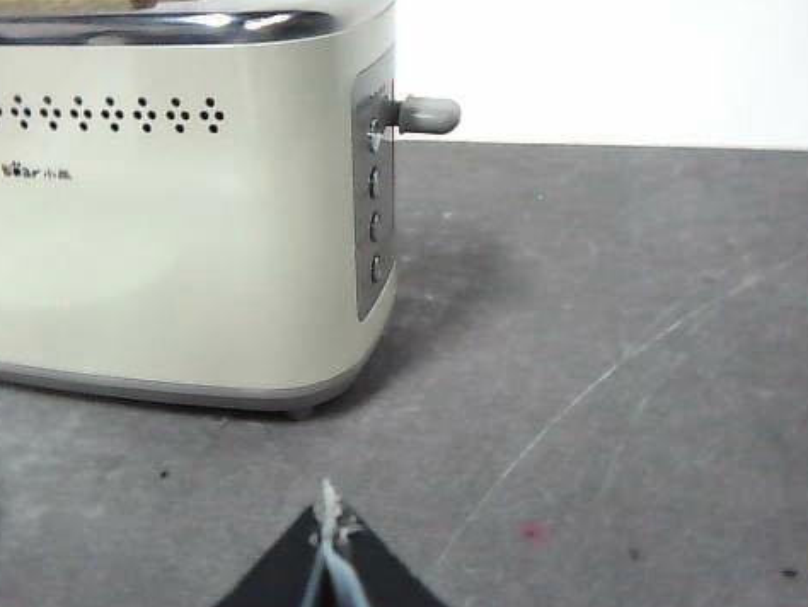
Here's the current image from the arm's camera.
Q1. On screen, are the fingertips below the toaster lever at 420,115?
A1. Yes.

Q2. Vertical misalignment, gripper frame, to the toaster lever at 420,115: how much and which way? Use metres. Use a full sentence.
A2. In end-effector coordinates, the vertical delta from the gripper's pointing axis to the toaster lever at 420,115 is 0.056 m up.

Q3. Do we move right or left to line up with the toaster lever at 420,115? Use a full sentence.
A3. The lateral correction needed for the toaster lever at 420,115 is to the right.

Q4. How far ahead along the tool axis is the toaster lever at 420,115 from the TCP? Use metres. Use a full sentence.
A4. The remaining forward travel before the fingers are even with the toaster lever at 420,115 is 0.258 m.

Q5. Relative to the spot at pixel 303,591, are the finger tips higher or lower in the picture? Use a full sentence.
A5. The finger tips are higher in the picture.

